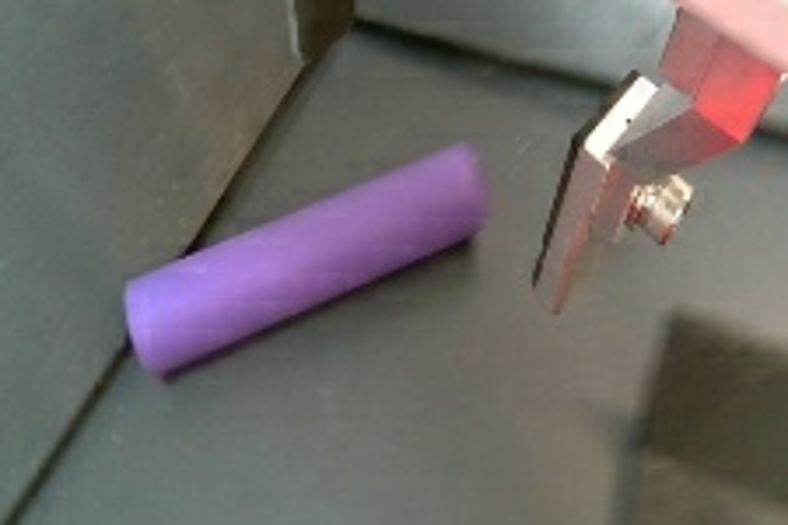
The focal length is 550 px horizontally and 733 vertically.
Longest visible extent of the smooth purple cylinder in millimetres?
Answer: 151 mm
Estimate the camera's range to the smooth purple cylinder. I need it in millimetres.
Answer: 220 mm
